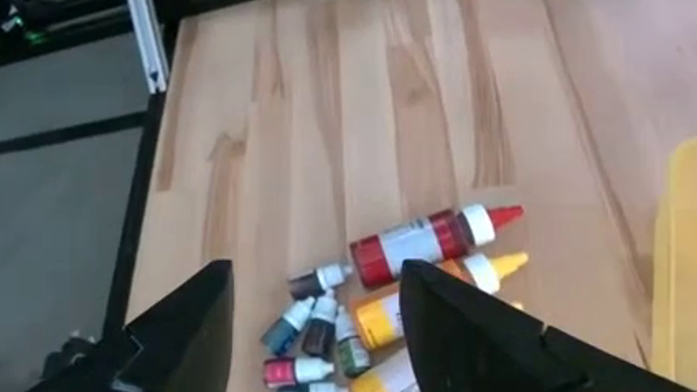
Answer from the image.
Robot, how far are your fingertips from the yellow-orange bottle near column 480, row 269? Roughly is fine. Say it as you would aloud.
Twenty-six centimetres

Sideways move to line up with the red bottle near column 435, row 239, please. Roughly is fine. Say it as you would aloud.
Ten centimetres to the right

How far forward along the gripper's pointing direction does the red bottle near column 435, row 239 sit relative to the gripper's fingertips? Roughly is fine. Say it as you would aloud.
Twenty-three centimetres

